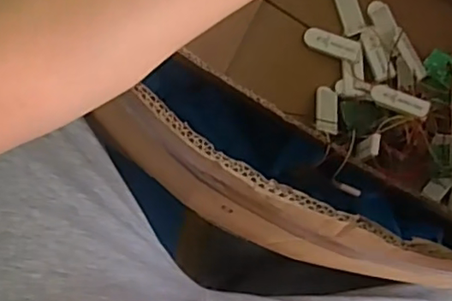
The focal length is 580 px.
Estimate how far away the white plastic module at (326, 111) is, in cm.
59.3
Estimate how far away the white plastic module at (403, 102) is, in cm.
58.9
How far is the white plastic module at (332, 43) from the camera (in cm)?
60.1
